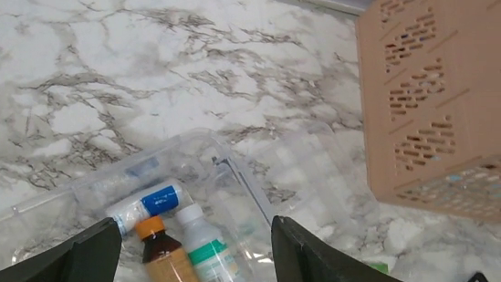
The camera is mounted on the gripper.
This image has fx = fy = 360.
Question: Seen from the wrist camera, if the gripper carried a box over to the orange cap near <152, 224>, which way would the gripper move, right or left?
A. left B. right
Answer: A

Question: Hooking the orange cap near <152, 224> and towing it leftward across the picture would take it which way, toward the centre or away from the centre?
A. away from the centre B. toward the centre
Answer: A

